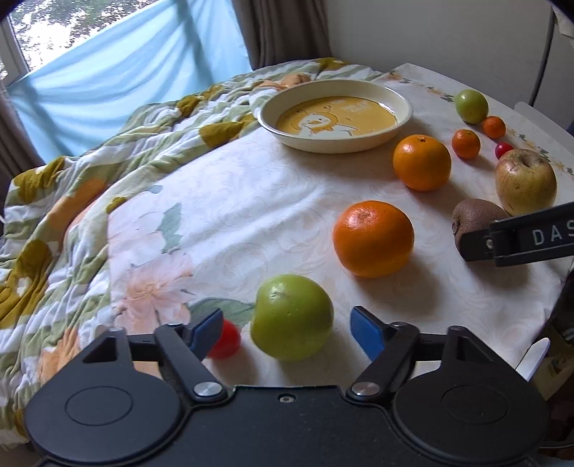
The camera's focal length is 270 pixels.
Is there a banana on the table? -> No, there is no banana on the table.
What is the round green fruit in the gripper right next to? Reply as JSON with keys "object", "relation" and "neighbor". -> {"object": "round green fruit", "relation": "next to", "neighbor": "small red fruit"}
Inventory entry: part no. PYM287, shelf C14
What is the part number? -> The part number is PYM287.
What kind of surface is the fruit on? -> A table with a floral cloth
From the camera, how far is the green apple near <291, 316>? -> 13.6 centimeters
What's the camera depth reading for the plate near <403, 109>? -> 28.5 centimeters
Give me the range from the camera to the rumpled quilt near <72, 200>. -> 60.6 centimeters
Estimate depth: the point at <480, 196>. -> 21.4 centimeters
